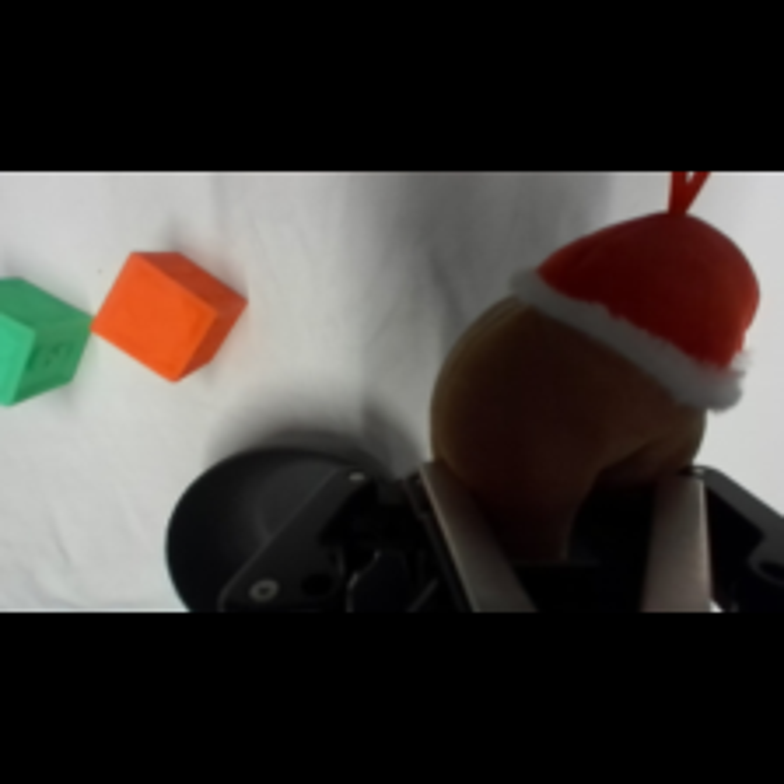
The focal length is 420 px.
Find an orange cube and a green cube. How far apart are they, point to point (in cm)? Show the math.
Orange cube: at (169, 316), depth ≈ 24.0 cm
Green cube: at (40, 341), depth ≈ 25.2 cm
Difference across the image ≈ 8.5 cm
Depth difference = 25.2 - 24.0 = 1.2 cm
Total distance = sqrt(difference across the image^2 + depth difference^2) = sqrt(8.5^2 + 1.2^2) = 8.6 cm
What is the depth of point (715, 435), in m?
0.307
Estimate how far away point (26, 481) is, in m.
0.331
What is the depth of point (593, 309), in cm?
9.9
